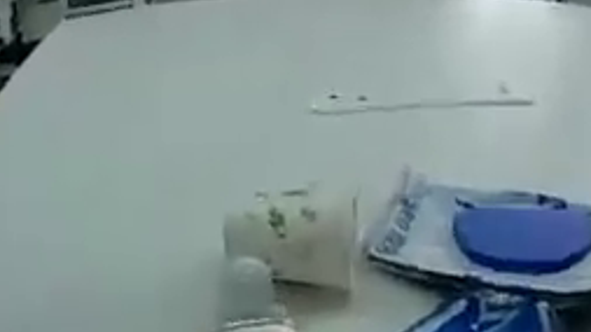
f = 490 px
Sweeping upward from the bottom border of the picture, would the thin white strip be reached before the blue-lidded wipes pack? No
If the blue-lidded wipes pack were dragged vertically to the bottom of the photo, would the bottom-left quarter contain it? No
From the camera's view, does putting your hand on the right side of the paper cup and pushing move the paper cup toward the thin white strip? No
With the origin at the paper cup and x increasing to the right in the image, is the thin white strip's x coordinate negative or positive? Positive
